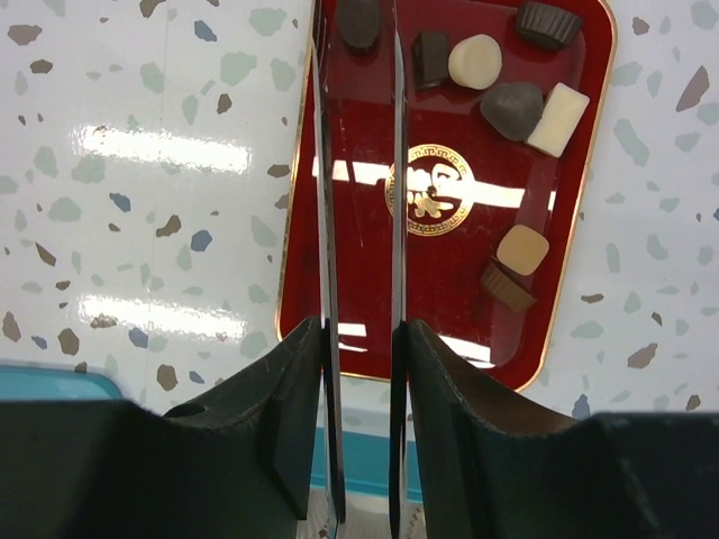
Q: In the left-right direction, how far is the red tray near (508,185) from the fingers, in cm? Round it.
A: 9cm right
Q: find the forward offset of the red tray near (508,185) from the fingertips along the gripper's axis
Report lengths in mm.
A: 134mm
